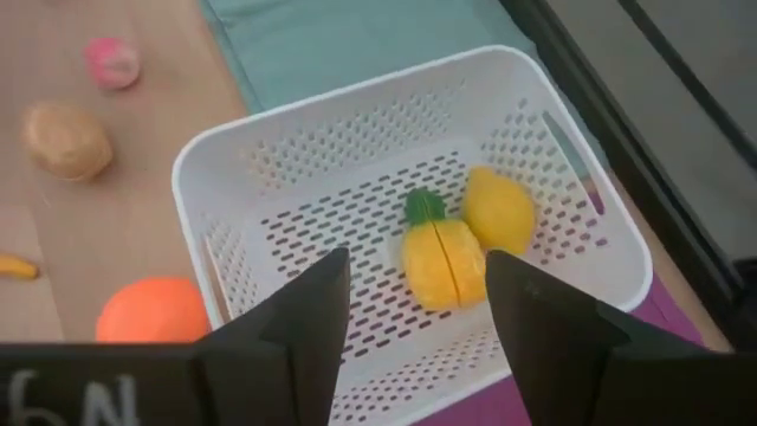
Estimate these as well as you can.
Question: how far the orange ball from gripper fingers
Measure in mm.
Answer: 152mm.

